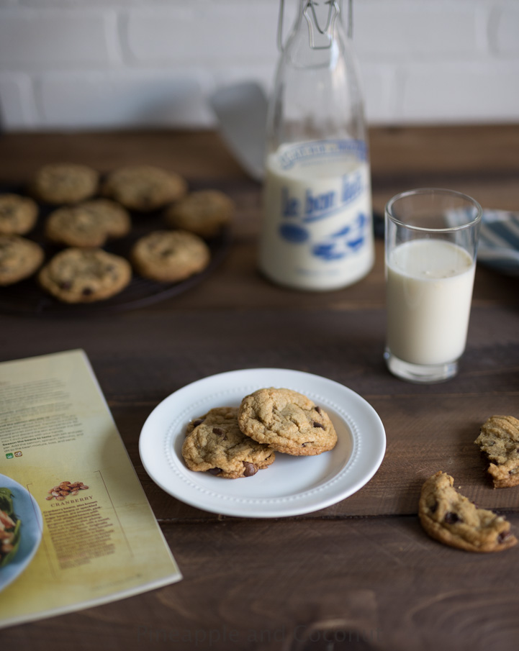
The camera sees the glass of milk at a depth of 30.4 inches.
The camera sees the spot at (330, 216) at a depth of 35.2 inches.
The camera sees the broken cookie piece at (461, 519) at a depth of 26.4 inches.
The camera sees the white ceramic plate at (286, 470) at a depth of 28.0 inches.
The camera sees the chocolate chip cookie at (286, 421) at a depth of 27.7 inches.
